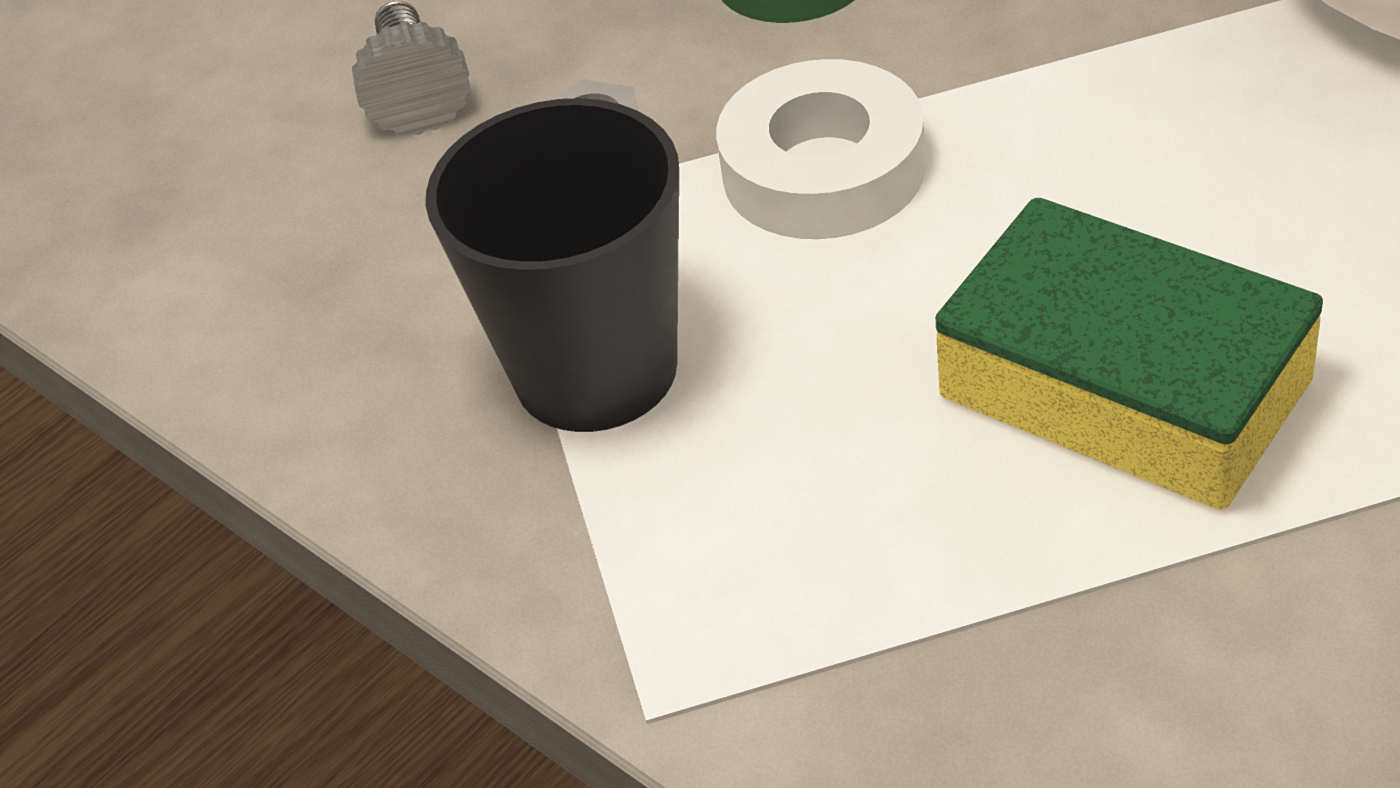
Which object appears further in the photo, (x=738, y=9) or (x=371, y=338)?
(x=738, y=9)

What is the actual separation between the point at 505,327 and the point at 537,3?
0.221 meters

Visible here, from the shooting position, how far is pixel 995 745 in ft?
1.701

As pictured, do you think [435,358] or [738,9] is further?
[738,9]

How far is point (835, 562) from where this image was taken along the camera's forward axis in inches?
22.11

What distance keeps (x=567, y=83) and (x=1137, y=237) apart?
22.6 centimetres

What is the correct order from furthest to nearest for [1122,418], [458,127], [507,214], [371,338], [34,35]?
[34,35], [458,127], [371,338], [507,214], [1122,418]

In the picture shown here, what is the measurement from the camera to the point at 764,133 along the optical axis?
2.158ft

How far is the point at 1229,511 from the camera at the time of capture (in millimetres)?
557

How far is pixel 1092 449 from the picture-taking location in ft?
1.870

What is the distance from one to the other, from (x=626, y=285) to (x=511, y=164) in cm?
6.2

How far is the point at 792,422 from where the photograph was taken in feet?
1.963

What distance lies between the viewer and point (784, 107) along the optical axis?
2.190 ft

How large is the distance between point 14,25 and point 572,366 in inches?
13.08

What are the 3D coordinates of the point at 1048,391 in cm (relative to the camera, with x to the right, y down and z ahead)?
(9.4, -0.1, 56.4)

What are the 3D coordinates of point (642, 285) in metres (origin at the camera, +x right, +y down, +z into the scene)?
(-0.016, -0.029, 0.564)

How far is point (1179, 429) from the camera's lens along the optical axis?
54.4 cm
